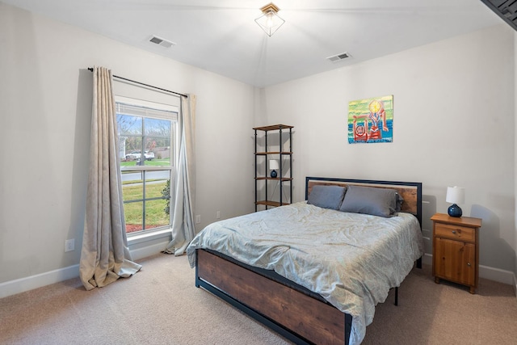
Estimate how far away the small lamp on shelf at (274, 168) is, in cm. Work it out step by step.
Opposite edges: (274, 159), (274, 178)
Physical span ≈ 31.7 cm
Span in the image = 178 - 159 = 19 px
Focal length ≈ 250 px
Distance from the camera = focal length * physical span / span in the image = 250 * 31.7 / 19 = 417.1 cm
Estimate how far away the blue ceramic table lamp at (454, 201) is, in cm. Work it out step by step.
Opposite edges: (456, 186), (453, 217)
Physical span ≈ 31.9 cm
Span in the image = sqrt((456 - 453)^2 + (217 - 186)^2) = 31 px
Distance from the camera = focal length * physical span / span in the image = 250 * 31.9 / 31 = 257.3 cm
